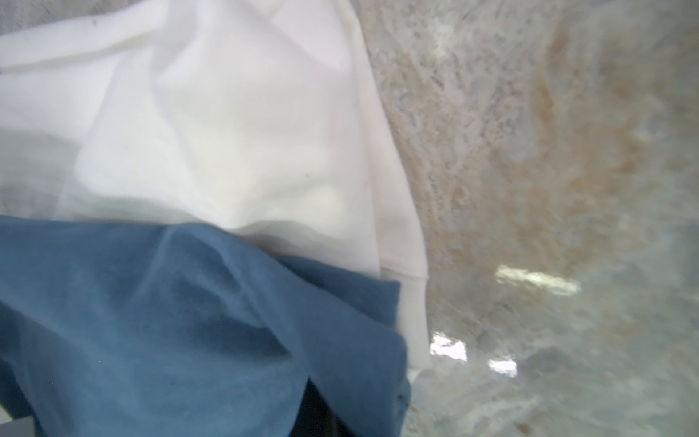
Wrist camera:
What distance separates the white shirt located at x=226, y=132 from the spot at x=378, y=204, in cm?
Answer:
Estimated: 6.0cm.
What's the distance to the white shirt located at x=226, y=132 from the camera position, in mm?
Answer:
It's about 89mm away.
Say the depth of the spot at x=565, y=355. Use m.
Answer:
Depth: 0.081m.
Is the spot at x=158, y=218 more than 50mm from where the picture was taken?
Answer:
Yes
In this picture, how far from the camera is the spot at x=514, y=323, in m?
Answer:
0.084m from the camera.
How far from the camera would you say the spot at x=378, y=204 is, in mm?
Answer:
Its depth is about 88mm.
